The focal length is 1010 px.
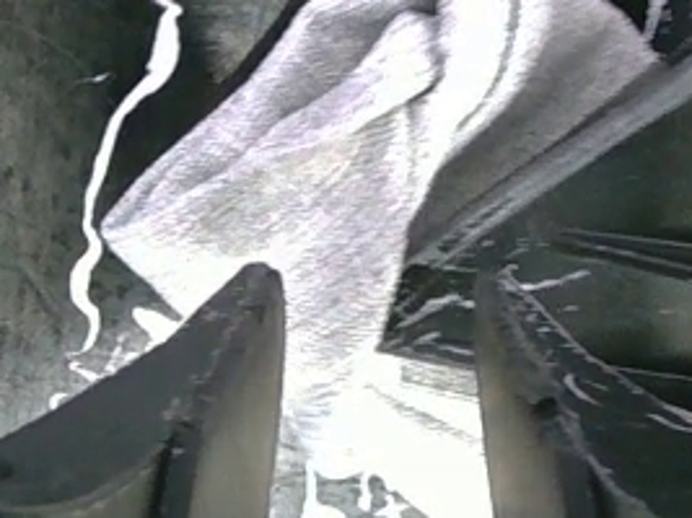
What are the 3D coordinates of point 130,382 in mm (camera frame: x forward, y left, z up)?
(100, 21, -12)

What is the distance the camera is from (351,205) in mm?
167

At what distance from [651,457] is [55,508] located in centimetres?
4.7

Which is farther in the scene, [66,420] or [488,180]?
[488,180]

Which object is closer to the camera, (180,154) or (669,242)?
(669,242)

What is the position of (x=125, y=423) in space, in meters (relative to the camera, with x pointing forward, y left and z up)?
(0.089, 0.019, -0.014)

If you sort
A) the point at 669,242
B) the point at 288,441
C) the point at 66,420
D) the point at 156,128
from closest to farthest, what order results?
1. the point at 66,420
2. the point at 669,242
3. the point at 156,128
4. the point at 288,441

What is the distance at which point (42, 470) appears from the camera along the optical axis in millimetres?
76

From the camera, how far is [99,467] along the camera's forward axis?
0.254 feet

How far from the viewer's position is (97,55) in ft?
0.546

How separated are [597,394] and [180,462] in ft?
0.130

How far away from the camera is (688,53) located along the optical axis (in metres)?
0.140

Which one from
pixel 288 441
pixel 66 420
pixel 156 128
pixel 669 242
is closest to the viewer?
pixel 66 420

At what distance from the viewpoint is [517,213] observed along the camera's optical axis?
0.511 ft

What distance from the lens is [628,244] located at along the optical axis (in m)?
0.150

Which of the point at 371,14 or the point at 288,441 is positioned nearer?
the point at 371,14

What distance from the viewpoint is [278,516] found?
20.1cm

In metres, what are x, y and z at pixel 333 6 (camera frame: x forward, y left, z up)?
(0.173, 0.002, 0.044)

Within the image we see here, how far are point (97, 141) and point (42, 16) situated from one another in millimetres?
22

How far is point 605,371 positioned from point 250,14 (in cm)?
9.7

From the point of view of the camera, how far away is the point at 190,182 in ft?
0.560

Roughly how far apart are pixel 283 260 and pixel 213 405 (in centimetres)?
7.5

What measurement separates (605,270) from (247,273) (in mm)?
54
